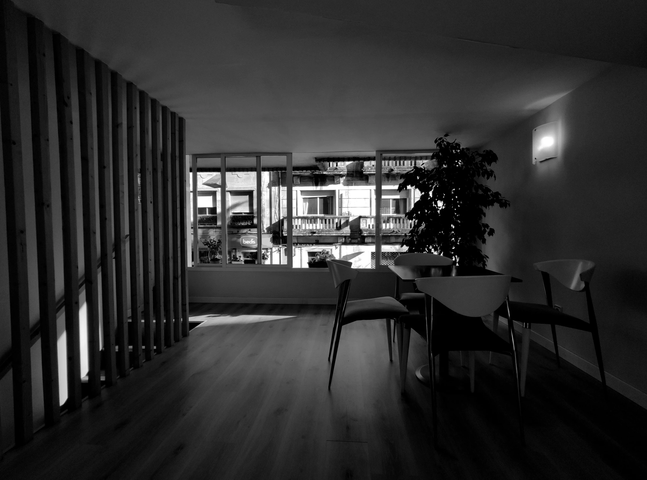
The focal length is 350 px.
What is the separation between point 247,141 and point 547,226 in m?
3.72

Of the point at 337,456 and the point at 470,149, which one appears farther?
the point at 470,149

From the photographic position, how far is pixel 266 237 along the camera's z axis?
5660mm

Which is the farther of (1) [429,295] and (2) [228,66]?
(2) [228,66]

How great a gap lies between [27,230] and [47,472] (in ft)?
5.63

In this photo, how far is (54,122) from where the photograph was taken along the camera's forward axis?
2.88 m

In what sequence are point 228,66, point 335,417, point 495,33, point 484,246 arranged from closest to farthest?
point 495,33
point 335,417
point 228,66
point 484,246

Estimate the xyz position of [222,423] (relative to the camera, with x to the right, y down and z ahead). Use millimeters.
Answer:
(-605, 1104, 2104)

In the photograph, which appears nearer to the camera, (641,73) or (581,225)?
(641,73)

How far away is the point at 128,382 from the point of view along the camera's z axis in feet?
8.88

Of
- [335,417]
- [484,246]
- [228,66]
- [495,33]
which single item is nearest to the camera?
[495,33]

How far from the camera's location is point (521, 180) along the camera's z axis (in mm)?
3947

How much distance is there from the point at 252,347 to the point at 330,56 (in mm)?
2665

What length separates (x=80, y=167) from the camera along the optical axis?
3.24m

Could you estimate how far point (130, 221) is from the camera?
295 cm

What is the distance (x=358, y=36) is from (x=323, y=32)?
0.72 ft

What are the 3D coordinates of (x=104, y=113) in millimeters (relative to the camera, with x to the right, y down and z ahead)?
(-1594, -918, 2551)

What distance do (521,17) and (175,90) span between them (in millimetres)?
2599

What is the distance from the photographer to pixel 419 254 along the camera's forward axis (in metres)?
3.73

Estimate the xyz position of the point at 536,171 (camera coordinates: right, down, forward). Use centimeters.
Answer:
(220, -71, 362)

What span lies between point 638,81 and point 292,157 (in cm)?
416

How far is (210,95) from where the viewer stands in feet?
10.2

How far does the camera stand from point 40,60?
2.04 metres
